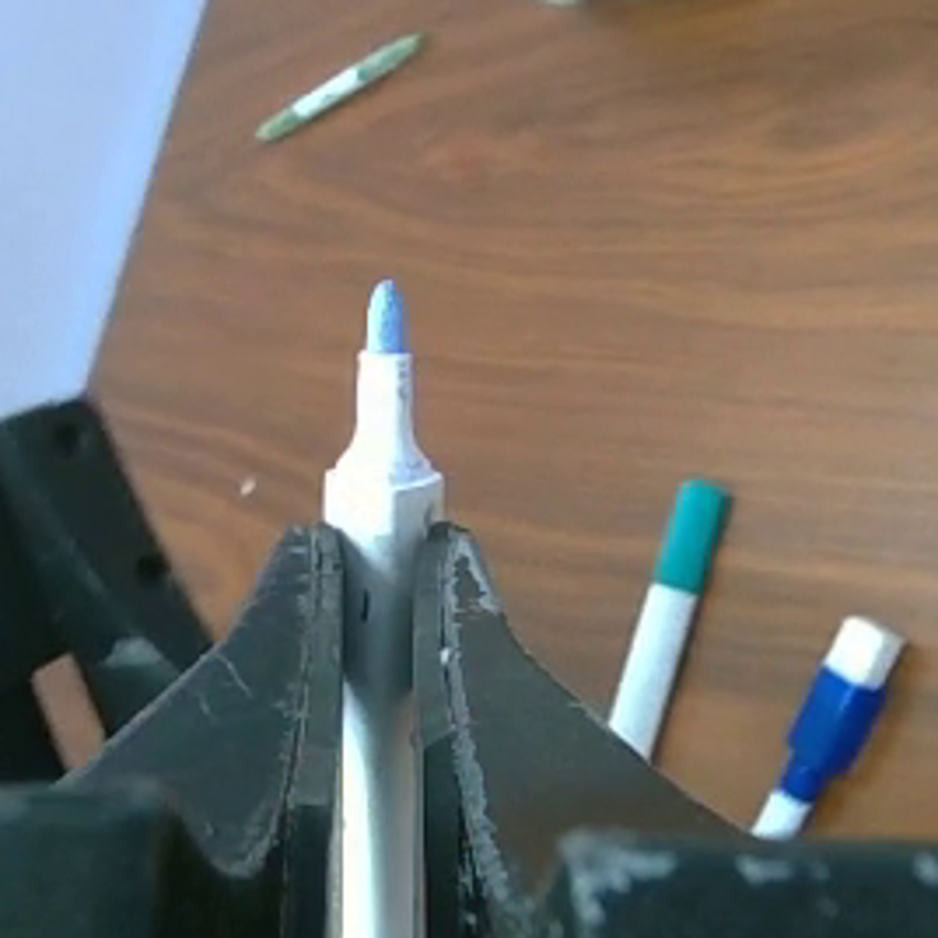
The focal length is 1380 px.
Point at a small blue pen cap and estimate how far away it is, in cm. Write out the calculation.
Position in the image: (698, 516)
Opposite edges: (676, 586), (708, 485)
Span in pixels = √((708 − 676)² + (586 − 485)²) = 106 px
Actual span ≈ 2.9 cm
Distance from the camera = focal length × actual span / span in pixels = 1380 × 2.9 / 106 = 37.8 cm
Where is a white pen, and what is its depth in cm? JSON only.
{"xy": [379, 495], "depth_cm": 13.9}
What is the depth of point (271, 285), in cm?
64.0
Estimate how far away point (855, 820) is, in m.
0.034
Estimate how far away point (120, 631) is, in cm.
25.5
